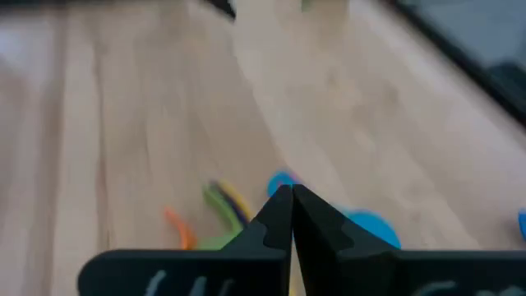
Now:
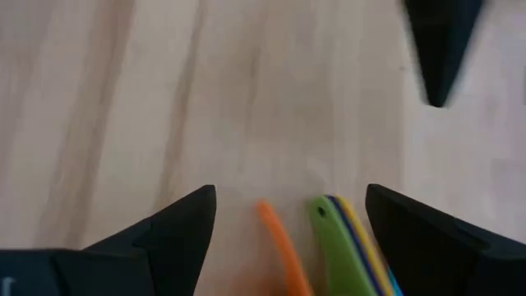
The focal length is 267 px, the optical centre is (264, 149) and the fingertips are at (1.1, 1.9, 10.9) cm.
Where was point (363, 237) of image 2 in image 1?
[238, 199]
